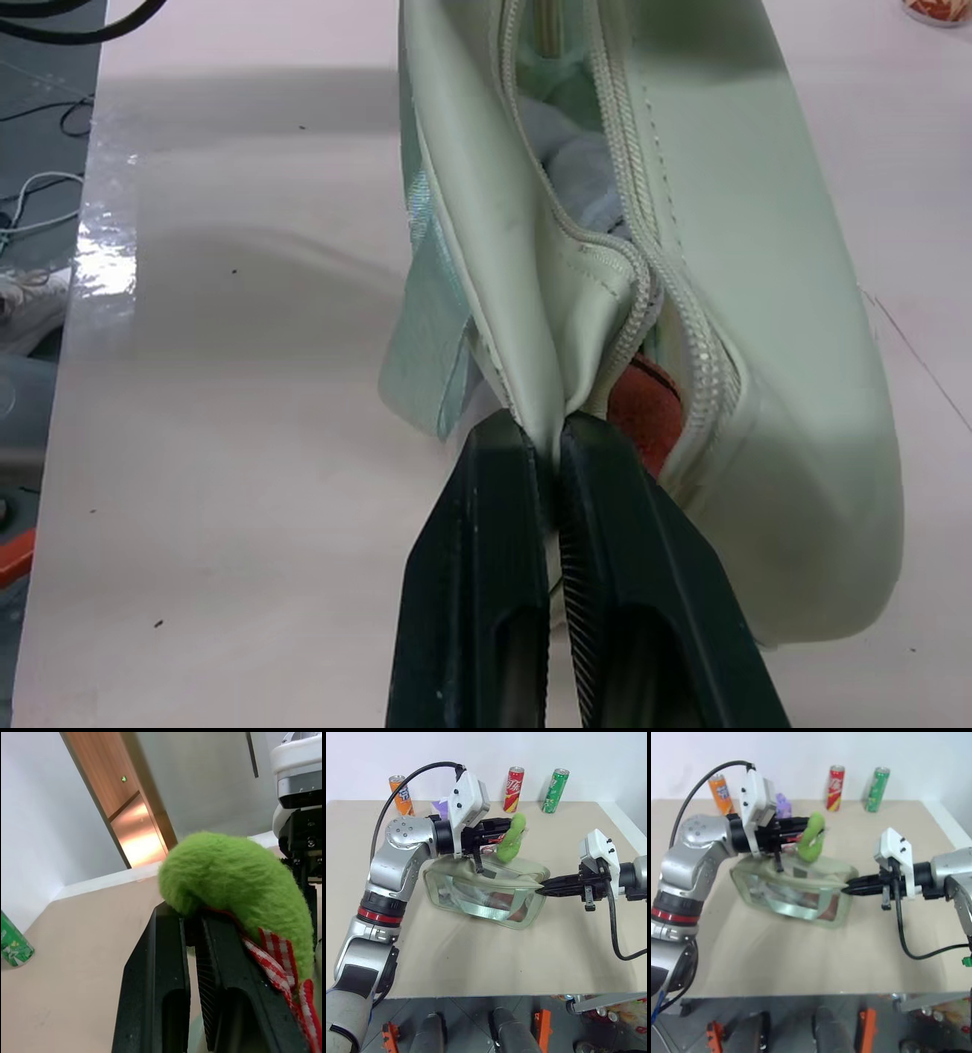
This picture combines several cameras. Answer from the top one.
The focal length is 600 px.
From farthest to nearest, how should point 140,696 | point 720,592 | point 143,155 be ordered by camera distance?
1. point 143,155
2. point 140,696
3. point 720,592

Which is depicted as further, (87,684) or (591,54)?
(87,684)

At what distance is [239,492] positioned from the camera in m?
0.22

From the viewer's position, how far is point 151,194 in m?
0.30

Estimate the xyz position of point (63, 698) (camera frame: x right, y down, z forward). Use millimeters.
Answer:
(-130, 105, 186)

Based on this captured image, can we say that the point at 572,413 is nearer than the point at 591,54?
Yes

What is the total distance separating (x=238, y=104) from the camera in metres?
0.34

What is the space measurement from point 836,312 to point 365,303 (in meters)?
0.20

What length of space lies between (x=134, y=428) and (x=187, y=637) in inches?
3.33

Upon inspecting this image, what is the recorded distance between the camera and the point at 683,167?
12.0 cm

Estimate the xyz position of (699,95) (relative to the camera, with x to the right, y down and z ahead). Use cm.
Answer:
(4.7, -5.7, 12.5)

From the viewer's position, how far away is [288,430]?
238mm

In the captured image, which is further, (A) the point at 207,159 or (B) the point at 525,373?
(A) the point at 207,159

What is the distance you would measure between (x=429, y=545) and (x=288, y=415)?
18.6cm

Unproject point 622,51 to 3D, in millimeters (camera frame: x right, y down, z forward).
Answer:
(30, -66, 124)

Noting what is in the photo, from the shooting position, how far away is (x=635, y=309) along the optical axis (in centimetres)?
10.1

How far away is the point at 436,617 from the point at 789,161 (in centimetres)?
11.8

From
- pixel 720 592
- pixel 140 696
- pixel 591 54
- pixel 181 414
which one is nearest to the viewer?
pixel 720 592

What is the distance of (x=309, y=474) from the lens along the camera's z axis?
22.9 cm

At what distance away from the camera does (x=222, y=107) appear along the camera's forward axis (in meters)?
0.34

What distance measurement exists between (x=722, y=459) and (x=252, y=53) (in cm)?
38.3

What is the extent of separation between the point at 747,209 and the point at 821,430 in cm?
4.6

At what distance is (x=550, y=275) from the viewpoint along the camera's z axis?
101 mm
